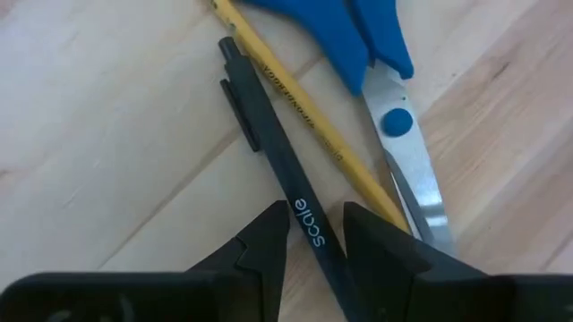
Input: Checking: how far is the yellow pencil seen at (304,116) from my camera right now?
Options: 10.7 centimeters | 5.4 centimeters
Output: 10.7 centimeters
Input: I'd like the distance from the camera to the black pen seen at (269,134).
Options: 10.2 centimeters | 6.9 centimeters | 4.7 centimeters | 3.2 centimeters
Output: 10.2 centimeters
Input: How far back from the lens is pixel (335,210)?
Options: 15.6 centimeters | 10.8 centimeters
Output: 10.8 centimeters
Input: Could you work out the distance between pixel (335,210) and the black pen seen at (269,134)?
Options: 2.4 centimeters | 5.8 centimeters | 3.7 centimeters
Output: 3.7 centimeters
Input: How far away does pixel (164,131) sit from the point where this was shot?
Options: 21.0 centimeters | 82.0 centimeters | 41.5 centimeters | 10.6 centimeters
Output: 10.6 centimeters
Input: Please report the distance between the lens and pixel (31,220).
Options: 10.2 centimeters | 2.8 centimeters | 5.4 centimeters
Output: 10.2 centimeters
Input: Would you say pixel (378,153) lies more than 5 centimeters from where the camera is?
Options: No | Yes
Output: Yes
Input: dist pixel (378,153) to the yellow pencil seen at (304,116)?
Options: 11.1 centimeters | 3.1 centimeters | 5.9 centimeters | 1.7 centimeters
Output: 3.1 centimeters
